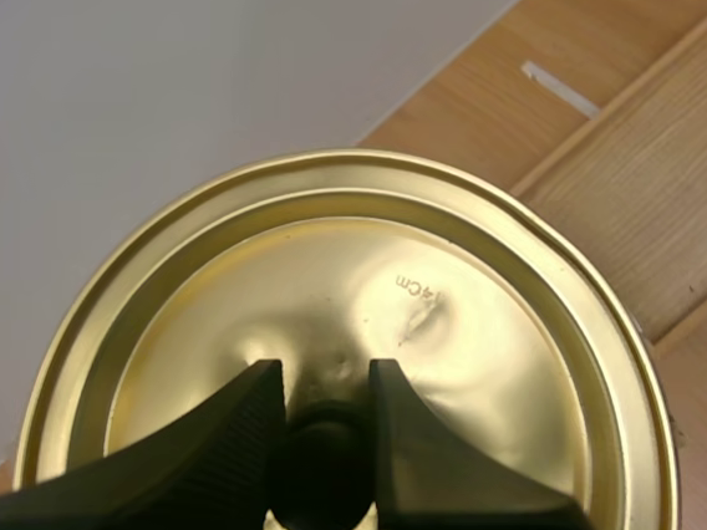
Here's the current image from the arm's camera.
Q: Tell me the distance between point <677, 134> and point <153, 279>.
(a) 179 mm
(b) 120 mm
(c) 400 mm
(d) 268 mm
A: (c)
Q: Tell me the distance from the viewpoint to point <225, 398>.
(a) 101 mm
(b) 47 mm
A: (a)
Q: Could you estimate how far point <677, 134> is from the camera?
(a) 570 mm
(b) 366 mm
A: (b)
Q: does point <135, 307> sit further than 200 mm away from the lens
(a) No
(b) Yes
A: (a)
